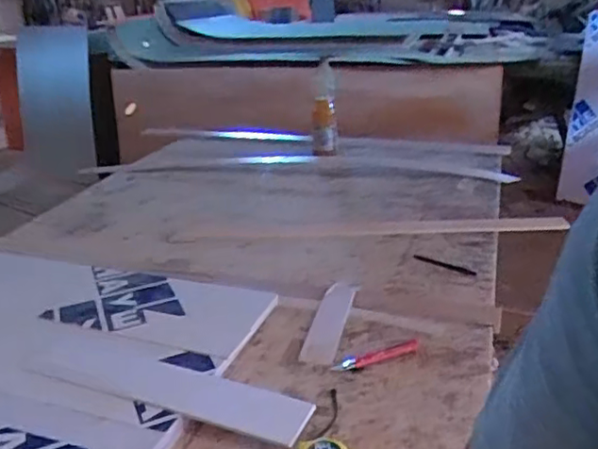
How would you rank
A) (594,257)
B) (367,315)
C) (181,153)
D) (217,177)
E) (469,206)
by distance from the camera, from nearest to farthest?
(594,257)
(367,315)
(469,206)
(217,177)
(181,153)

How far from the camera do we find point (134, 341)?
3.431ft

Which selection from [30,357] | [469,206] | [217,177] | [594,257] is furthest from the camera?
[217,177]

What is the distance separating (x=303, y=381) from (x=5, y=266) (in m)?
0.74

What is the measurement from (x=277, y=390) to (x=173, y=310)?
0.30 meters

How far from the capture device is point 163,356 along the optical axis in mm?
998

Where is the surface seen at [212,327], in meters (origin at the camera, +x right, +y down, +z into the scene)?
(-0.152, 0.182, 1.086)

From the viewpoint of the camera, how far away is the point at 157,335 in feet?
3.48

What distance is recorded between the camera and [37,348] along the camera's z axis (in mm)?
1022

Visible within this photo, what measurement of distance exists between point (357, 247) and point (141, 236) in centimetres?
58.9

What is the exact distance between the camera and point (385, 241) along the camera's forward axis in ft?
4.79

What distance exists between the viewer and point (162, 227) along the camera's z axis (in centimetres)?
167.1

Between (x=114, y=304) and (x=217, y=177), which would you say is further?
(x=217, y=177)

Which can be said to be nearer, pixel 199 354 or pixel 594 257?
pixel 594 257

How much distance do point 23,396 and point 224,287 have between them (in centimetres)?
43.8

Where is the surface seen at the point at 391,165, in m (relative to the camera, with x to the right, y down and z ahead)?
(0.296, -0.188, 1.960)

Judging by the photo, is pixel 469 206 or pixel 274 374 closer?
pixel 274 374

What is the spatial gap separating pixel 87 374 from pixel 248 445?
0.948 ft

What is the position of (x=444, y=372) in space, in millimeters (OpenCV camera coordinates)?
(234, 237, 990)

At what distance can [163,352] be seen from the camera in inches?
39.68

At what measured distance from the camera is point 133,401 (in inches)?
35.28

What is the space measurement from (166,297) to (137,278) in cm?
10.2

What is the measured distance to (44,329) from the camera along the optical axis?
108.6cm
